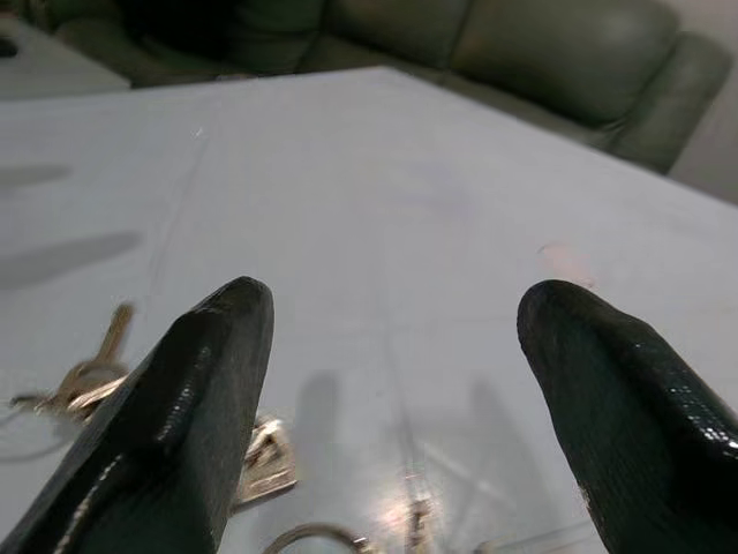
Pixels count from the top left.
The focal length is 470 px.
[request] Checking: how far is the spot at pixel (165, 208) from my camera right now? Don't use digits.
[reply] Two hundred sixty-four millimetres
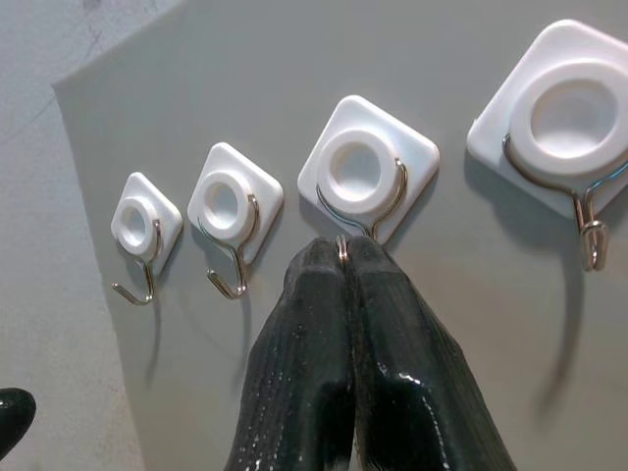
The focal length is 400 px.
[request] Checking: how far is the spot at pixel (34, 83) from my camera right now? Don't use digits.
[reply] Two hundred thirty-six millimetres
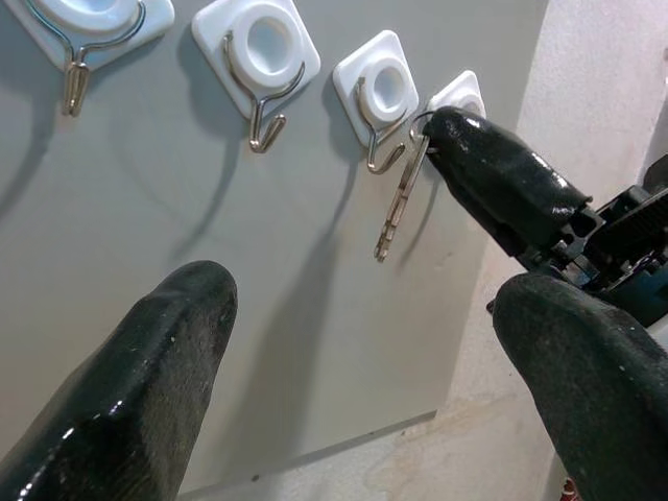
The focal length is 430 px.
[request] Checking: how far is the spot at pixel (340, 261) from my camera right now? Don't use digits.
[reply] Two hundred twenty-one millimetres
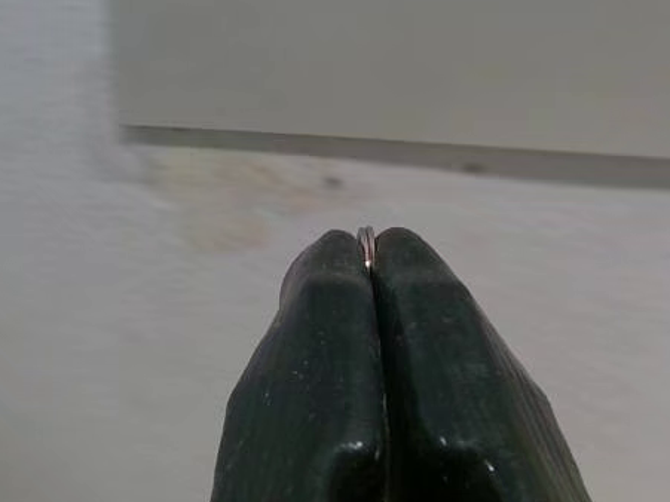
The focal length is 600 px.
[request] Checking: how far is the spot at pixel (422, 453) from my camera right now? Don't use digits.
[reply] Sixty millimetres
